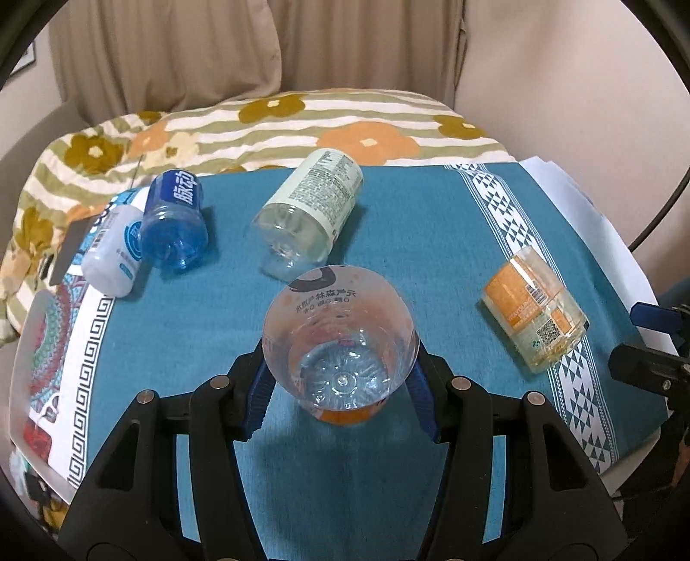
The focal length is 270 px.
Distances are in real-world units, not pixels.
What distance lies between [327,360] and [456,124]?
1015mm

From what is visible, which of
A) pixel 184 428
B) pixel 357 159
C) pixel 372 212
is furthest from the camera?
pixel 357 159

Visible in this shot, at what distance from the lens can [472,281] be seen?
0.21 meters

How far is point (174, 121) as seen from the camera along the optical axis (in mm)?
855

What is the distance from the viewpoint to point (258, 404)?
0.253 feet

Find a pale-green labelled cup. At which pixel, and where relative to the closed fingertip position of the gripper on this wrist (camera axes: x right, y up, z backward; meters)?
(311, 216), offset (-0.021, 0.068, -0.046)

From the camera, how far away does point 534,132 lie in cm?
69.5

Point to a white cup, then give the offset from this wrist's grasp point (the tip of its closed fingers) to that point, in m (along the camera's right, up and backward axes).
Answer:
[114, 255], offset (-0.199, 0.043, -0.038)

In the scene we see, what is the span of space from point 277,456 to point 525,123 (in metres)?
1.15

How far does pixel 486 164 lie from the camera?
358mm

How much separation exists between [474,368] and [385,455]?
0.291 feet

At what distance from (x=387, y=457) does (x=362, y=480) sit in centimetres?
2.2

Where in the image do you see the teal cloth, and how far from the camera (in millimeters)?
[431,233], 247 millimeters

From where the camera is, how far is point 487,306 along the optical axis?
0.18 meters

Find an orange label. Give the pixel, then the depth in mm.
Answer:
(341, 341), 93 mm

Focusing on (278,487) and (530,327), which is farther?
(530,327)

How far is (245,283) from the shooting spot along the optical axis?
21.0cm

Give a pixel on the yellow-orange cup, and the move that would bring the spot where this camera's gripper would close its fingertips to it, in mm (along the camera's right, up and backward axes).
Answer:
(535, 307), offset (127, 7, -10)

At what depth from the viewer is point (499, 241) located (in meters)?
0.24

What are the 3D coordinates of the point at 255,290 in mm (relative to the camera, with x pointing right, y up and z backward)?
(-70, -20, -207)

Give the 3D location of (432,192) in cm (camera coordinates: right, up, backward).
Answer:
(10.3, 8.3, -28.7)

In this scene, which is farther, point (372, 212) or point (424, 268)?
point (372, 212)

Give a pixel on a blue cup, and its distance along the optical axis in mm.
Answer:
[175, 225], 184 mm
